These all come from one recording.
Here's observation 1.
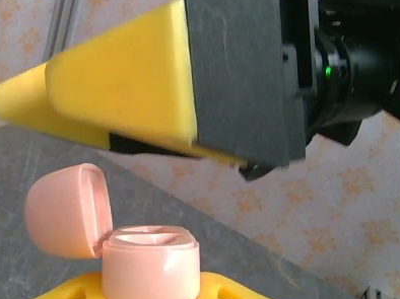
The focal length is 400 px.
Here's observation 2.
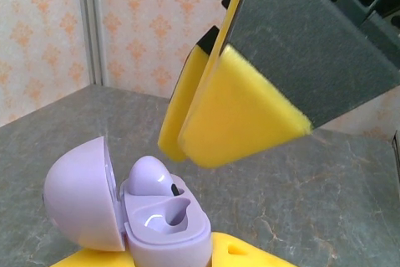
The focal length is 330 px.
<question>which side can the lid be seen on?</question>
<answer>left</answer>
